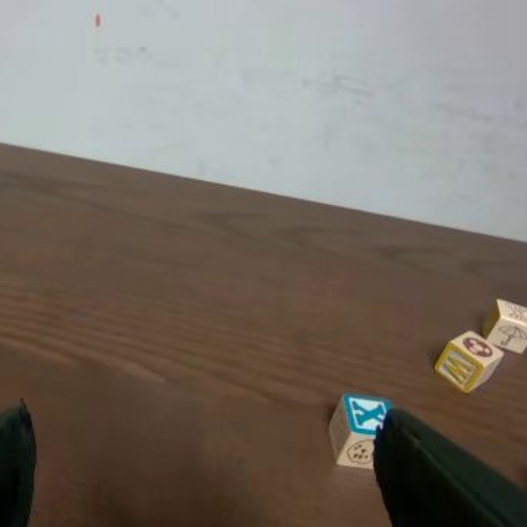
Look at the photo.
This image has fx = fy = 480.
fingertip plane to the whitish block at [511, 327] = 26 centimeters
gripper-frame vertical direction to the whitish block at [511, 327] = down
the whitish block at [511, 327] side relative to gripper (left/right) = right
